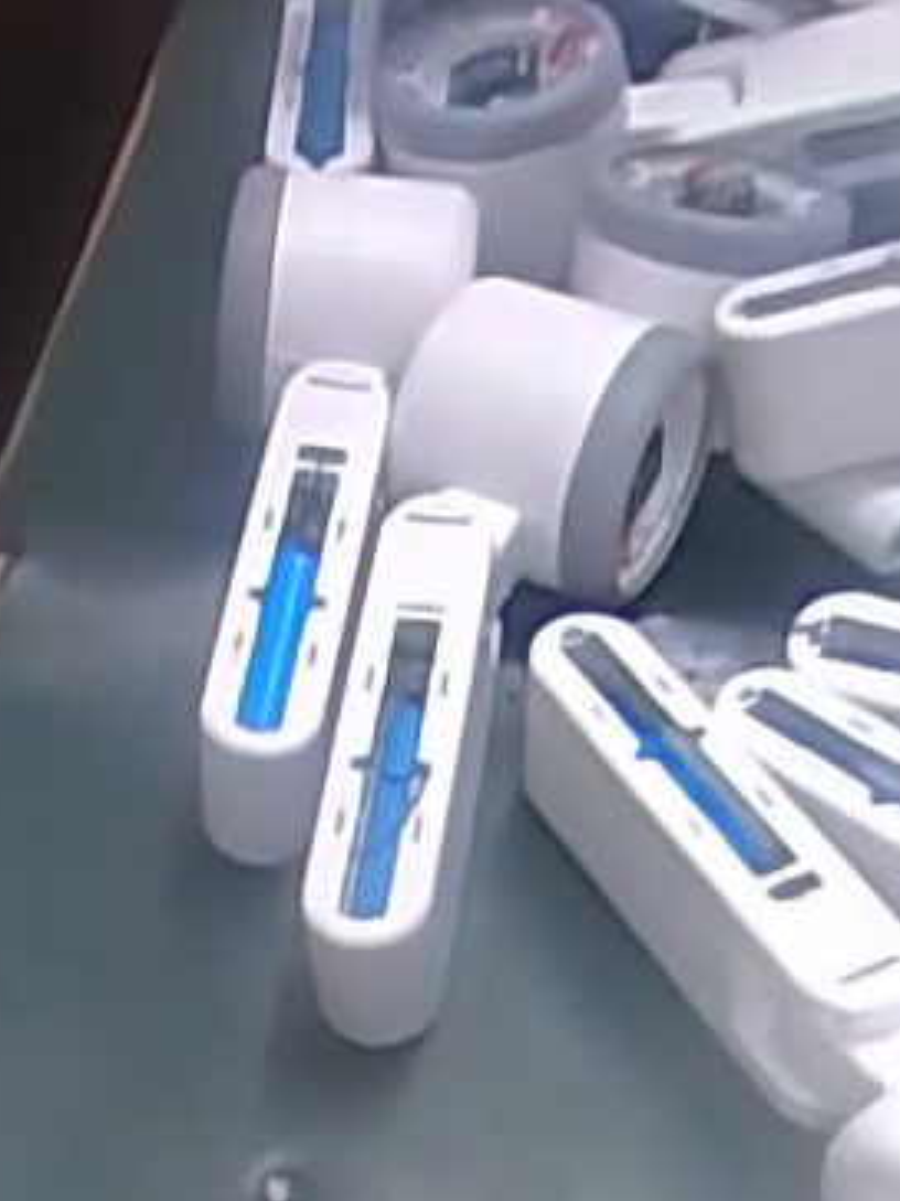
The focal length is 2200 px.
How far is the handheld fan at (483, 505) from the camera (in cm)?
42.9
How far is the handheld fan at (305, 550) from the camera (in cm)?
45.9
